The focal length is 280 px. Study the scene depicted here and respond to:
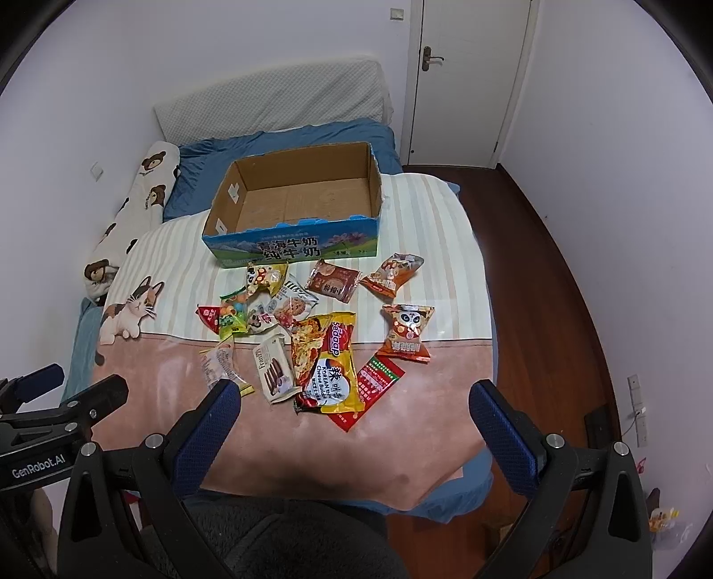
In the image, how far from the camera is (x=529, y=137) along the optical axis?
1.41m

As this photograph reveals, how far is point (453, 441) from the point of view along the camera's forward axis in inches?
15.66

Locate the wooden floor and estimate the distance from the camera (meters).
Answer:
[543,311], 1.273 meters

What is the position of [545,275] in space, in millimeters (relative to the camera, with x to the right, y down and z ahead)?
(1127, -153, 1391)

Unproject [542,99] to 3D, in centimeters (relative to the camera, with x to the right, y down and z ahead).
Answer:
(118.5, -129.0, 111.4)

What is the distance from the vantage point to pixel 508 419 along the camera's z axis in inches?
3.30

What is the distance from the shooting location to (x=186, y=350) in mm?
471

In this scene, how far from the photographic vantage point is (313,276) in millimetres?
526

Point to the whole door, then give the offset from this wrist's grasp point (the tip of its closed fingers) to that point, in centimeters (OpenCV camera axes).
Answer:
(468, 80), offset (71.3, -147.1, 113.8)

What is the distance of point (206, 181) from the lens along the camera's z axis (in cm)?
121.3

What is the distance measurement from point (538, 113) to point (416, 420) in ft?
6.47

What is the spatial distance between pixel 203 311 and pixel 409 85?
67.89 inches

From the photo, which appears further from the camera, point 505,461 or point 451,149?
point 451,149

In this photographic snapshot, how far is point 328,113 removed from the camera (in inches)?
55.27

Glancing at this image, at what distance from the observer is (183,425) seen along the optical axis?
7.8 cm

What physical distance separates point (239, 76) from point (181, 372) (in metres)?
1.62

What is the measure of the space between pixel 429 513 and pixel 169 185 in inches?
72.00

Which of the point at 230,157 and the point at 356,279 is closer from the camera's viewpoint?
the point at 356,279

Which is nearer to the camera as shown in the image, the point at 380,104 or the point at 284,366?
the point at 284,366
